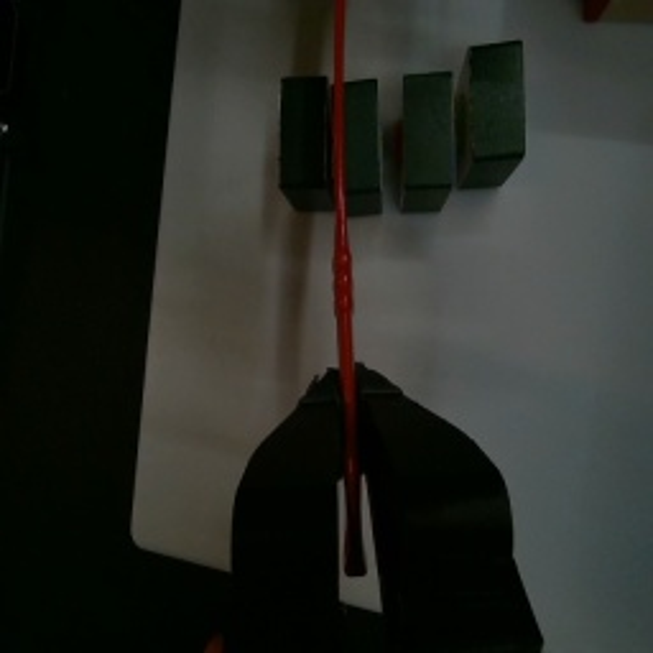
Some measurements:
### What's the distance from my viewpoint to point (x=223, y=36)?
[a] 39.2 cm
[b] 21.8 cm
[c] 127.1 cm
[d] 70.6 cm
b

### Ranking point (x=429, y=82) and point (x=110, y=462) by distance from the camera, which comes out farther?
[a] point (x=110, y=462)
[b] point (x=429, y=82)
a

### Point (x=223, y=36) is how far from point (x=210, y=284)?
[a] 10.2 cm
[b] 21.4 cm
a

